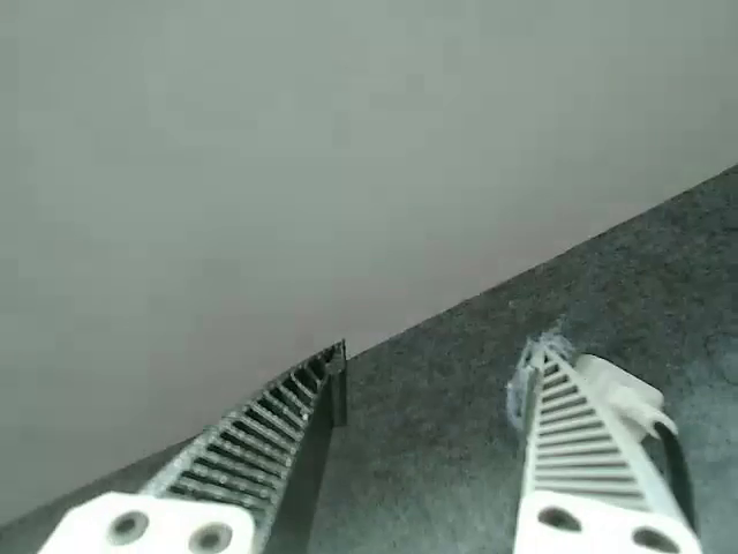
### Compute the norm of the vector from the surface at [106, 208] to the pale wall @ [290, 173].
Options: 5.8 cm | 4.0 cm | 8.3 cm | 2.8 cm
8.3 cm

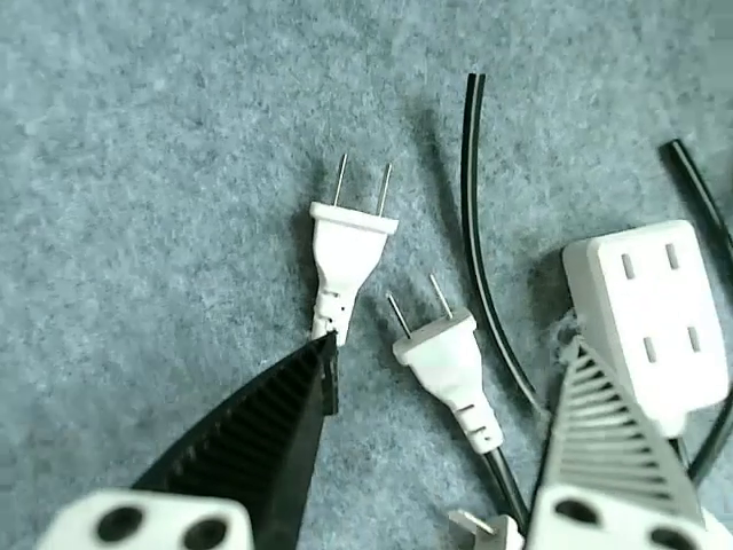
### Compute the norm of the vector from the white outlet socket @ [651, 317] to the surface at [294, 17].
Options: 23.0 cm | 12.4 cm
12.4 cm

